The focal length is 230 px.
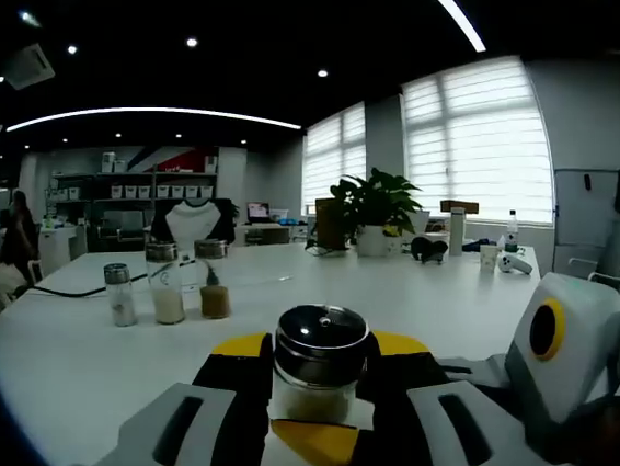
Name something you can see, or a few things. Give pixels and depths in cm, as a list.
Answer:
- potted plant (376, 208): 89.0 cm
- seasoning bottle (320, 363): 8.6 cm
- white table (434, 290): 46.9 cm

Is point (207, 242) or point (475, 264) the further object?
point (475, 264)

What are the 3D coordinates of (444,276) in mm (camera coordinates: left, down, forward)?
(-381, 126, 568)

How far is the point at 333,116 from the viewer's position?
12.051ft

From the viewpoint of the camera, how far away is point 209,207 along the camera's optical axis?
1148mm

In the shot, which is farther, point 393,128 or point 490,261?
point 393,128

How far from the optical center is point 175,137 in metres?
4.324

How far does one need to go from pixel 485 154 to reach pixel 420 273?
1.942 m

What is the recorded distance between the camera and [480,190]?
1768 mm

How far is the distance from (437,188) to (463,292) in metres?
2.125

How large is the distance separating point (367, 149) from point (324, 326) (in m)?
3.231

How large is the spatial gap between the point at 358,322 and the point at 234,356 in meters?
0.061

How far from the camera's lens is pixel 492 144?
1583 mm

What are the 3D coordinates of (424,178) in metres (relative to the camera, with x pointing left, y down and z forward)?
(-1.284, -0.620, 2.317)

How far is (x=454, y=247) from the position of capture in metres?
0.899

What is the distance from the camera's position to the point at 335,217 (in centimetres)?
97.1

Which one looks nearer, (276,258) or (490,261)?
(490,261)

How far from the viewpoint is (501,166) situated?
1540 millimetres
